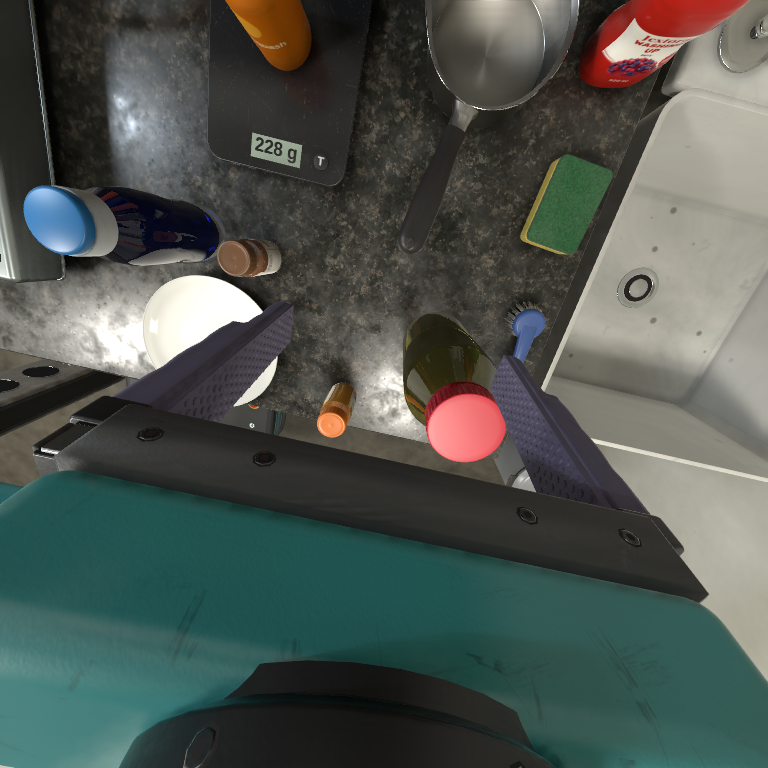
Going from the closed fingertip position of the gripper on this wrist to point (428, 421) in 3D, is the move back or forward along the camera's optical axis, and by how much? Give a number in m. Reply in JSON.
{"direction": "forward", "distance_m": 0.048}

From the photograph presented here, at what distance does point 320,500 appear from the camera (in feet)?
0.215

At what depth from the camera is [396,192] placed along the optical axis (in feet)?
1.410

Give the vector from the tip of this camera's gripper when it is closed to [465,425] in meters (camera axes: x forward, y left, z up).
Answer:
(0.048, -0.054, -0.054)

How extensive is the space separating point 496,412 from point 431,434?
51mm

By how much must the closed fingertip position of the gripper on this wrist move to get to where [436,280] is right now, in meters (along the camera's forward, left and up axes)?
(0.260, -0.066, 0.121)

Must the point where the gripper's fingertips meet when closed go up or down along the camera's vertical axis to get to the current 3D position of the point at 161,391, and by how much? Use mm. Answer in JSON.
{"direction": "down", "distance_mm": 25}

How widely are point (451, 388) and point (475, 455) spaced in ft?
0.184

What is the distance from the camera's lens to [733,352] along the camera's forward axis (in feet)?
2.594

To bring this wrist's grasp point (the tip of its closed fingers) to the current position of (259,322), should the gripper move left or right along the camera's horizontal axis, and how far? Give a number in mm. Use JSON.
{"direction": "left", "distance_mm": 67}

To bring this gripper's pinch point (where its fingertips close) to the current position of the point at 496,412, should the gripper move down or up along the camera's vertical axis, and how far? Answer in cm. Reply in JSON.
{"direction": "down", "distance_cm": 4.3}

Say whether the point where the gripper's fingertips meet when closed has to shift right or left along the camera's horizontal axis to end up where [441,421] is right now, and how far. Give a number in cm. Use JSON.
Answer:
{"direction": "right", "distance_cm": 3.6}

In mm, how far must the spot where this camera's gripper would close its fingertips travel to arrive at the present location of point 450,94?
315

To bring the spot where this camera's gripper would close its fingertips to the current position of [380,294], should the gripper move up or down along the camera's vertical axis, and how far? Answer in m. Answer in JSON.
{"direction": "up", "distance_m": 0.105}

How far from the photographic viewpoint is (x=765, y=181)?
56.9 centimetres

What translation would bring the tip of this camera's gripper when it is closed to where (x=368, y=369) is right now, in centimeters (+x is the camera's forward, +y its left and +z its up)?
(31.2, 3.1, 0.0)

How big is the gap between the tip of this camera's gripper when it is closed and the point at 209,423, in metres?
0.141

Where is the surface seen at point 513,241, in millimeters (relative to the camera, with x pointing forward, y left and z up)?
(444, -171, 188)

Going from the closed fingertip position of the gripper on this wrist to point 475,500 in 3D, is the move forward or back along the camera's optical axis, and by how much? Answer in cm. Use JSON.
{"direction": "back", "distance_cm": 13.2}
